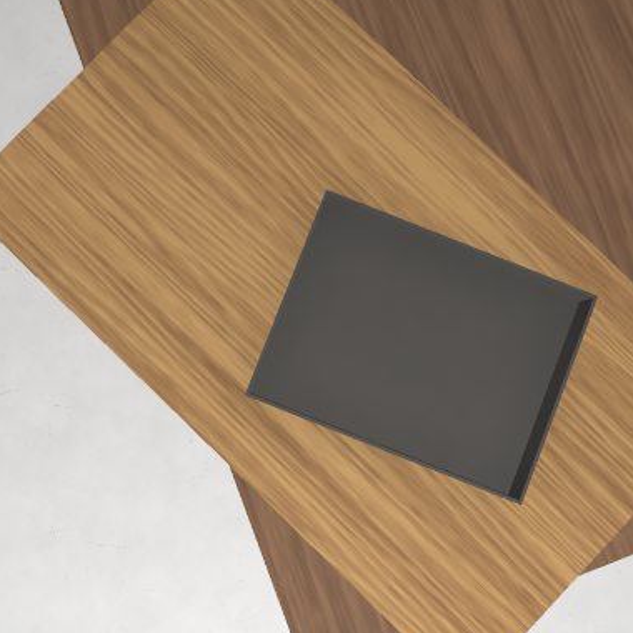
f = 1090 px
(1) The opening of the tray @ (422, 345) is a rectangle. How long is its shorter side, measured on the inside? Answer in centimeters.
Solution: 16.7cm.
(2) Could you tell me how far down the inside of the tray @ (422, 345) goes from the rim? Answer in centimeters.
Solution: 3.9cm.
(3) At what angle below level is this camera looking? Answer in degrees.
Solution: 86 degrees.
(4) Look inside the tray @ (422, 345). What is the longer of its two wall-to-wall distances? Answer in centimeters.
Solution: 22.2cm.
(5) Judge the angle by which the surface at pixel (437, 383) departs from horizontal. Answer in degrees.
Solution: 0 degrees.
